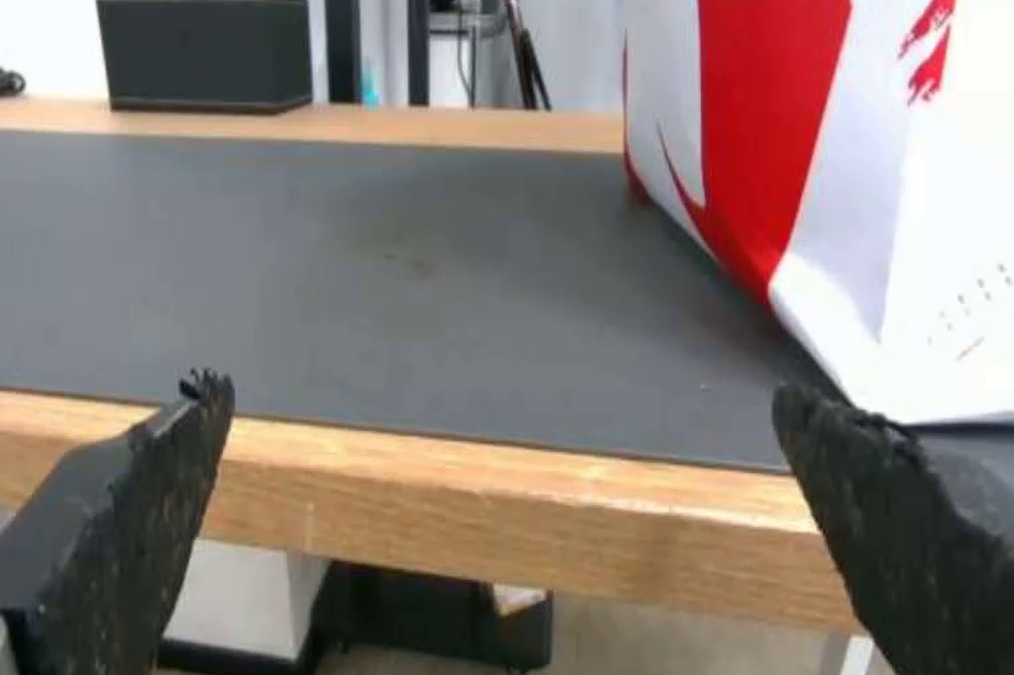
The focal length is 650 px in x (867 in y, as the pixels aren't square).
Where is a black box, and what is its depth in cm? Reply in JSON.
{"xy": [182, 49], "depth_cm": 70.8}
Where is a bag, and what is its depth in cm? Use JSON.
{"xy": [855, 92], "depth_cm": 18.6}
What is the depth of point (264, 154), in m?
0.533
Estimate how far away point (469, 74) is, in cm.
192.0
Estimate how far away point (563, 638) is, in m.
1.270
